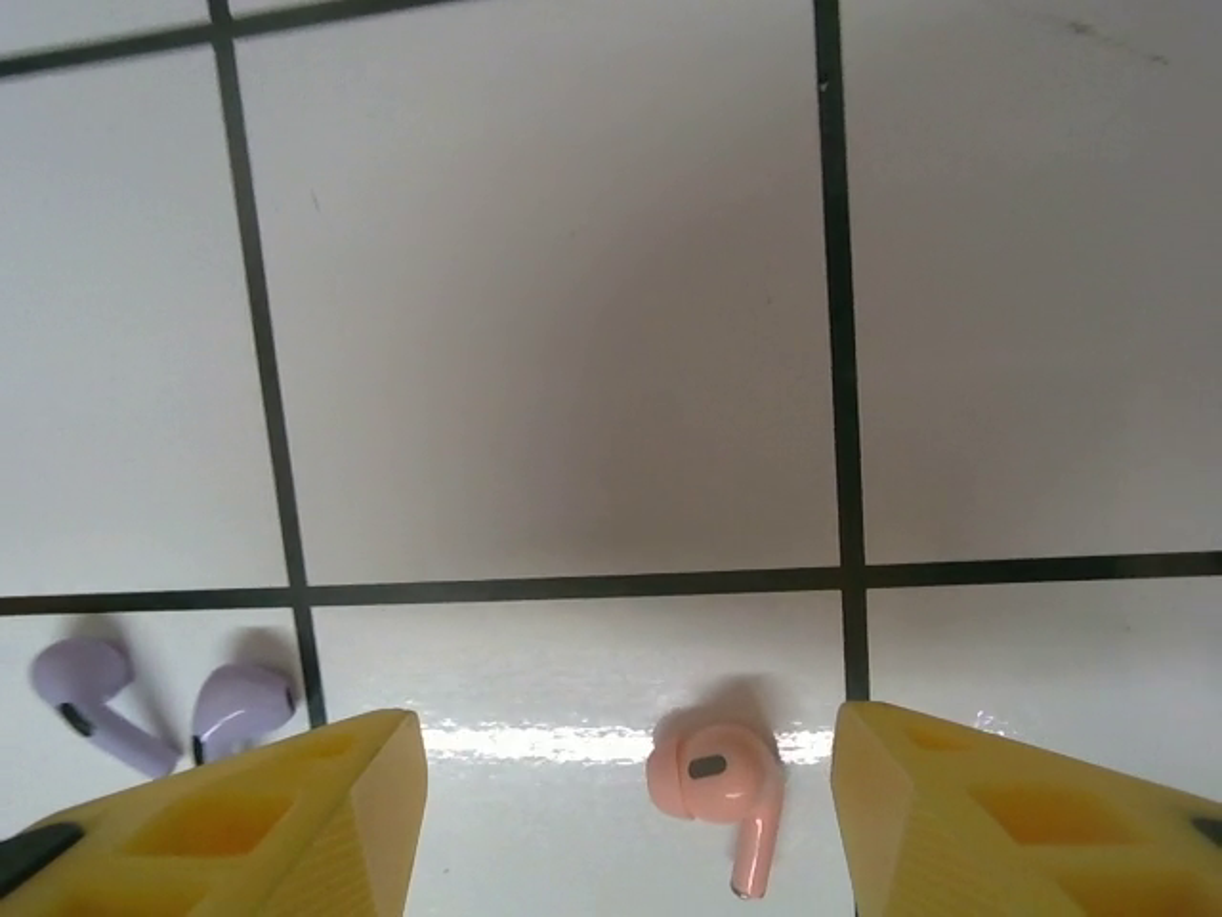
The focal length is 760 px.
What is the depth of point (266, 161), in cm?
13.0
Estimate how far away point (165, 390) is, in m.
0.139
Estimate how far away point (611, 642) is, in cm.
13.2
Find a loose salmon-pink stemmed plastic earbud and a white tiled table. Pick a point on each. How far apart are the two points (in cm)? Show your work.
Loose salmon-pink stemmed plastic earbud: at (716, 788), depth: about 12.6 cm
White tiled table: at (573, 344), depth: about 12.6 cm
Offset in the image plane: about 7.8 cm
Depth offset = 12.6 - 12.6 = 0.0 cm
Total distance = sqrt(offset in the image plane^2 + depth offset^2) = sqrt(7.8^2 + 0.0^2) = 7.8 cm
